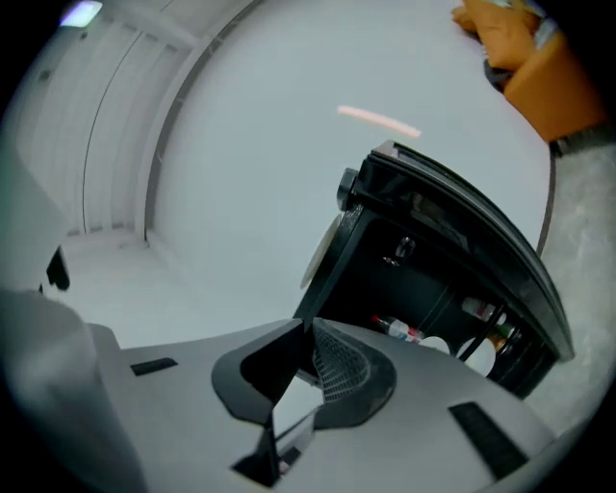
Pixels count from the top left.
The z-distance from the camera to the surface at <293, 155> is 0.55 metres.
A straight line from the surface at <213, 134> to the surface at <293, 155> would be 0.66 metres long.
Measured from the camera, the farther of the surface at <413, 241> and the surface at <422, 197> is the surface at <413, 241>.
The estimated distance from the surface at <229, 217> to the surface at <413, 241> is 0.80 metres.
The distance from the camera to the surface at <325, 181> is 0.52 metres.
